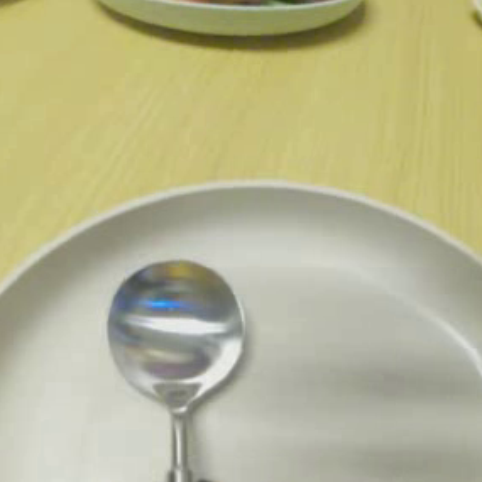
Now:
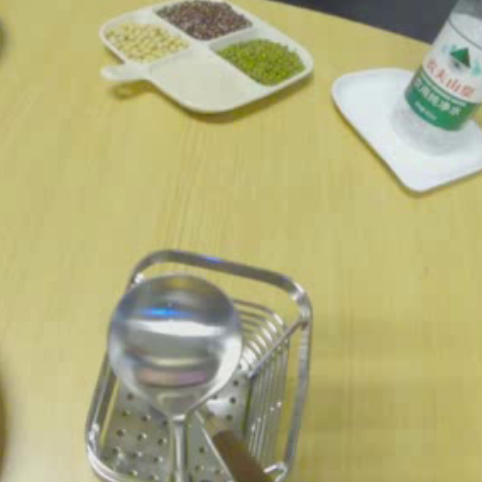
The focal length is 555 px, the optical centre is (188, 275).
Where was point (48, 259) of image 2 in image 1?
out of view
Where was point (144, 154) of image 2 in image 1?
out of view
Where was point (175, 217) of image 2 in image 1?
out of view
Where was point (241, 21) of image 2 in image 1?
out of view
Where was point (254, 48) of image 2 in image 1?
out of view
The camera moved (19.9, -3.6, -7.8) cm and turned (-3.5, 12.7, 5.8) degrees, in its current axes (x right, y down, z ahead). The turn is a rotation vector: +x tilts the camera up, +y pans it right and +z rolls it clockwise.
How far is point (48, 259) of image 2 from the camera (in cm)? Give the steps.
Same point in image 1: out of view, so can't triangulate
Depth by eye: about 33.8 cm
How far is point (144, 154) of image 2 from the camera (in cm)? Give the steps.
Same point in image 1: out of view, so can't triangulate
Depth by eye: about 39.1 cm
